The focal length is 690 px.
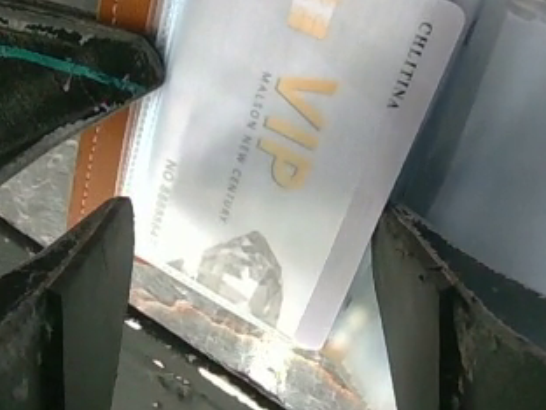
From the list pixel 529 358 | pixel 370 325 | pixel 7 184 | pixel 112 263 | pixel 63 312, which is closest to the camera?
pixel 529 358

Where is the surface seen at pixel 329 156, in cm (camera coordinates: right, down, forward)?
(1.2, -1.0, 14.0)

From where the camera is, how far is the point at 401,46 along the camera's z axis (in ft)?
0.410

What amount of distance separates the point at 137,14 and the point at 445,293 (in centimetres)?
9.8

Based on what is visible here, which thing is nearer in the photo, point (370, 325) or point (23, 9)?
point (23, 9)

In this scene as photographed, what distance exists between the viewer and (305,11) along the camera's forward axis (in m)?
0.131

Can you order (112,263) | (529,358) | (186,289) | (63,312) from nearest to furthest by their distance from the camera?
(529,358) < (63,312) < (112,263) < (186,289)

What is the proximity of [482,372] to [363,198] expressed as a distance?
6.3cm

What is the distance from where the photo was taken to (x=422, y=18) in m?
0.121

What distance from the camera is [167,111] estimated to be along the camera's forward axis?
15.9 cm

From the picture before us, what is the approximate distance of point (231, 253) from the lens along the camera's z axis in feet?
0.535

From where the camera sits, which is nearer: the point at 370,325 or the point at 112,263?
the point at 112,263

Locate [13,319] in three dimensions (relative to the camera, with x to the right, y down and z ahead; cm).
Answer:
(-3.2, 1.4, 8.6)

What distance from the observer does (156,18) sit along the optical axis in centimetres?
15.2

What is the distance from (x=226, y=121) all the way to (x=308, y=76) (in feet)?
0.079

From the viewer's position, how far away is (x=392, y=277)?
0.132 meters

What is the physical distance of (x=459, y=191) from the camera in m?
0.138

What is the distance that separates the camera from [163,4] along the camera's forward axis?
0.149 metres

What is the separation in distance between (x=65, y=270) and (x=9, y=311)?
0.016 metres

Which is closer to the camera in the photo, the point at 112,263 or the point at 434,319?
the point at 434,319

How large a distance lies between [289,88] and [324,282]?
0.145 feet

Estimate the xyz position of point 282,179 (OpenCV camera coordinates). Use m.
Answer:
(0.002, -0.006, 0.148)

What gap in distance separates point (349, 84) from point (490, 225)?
0.129 feet
